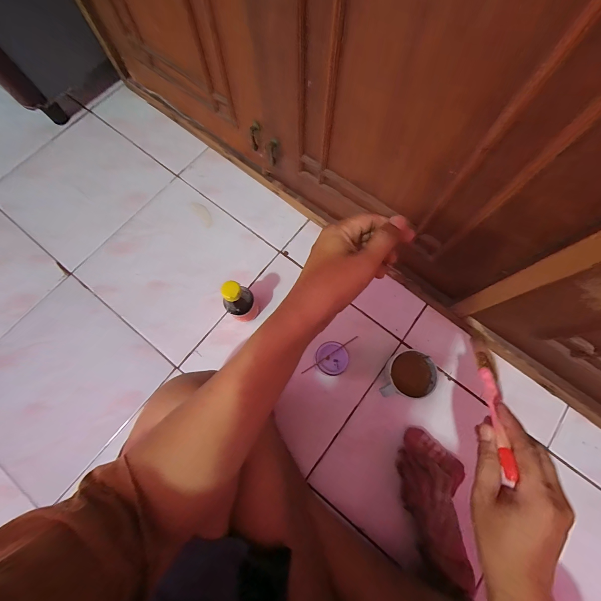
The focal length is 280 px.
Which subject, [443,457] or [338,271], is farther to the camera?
[443,457]

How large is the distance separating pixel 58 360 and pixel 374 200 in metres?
0.680

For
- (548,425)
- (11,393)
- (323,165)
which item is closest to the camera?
(323,165)

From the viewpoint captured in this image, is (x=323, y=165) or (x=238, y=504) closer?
(x=238, y=504)

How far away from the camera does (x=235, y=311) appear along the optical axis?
468 mm

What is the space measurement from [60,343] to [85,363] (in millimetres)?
61

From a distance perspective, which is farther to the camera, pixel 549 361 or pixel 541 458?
pixel 549 361

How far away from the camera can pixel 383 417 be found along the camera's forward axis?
0.515m

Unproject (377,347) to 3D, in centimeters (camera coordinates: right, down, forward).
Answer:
(14.7, 9.1, 54.2)

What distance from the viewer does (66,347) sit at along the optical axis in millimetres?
571

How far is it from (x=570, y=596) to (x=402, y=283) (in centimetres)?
56.4

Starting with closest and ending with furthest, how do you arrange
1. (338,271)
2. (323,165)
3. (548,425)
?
(338,271)
(323,165)
(548,425)

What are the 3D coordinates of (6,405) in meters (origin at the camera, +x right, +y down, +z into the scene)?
(-0.576, 0.206, 0.555)

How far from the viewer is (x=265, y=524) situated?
333 mm

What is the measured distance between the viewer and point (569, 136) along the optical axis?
231mm

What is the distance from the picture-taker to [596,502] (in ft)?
1.557

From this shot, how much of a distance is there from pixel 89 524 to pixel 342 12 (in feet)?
1.588

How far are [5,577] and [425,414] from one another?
20.82 inches

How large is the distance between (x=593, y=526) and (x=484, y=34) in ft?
2.352

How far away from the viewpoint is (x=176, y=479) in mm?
245

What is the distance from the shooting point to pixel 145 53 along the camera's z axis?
0.569m

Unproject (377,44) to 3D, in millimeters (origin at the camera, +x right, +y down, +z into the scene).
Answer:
(75, -251, 278)

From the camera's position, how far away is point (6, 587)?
172 millimetres
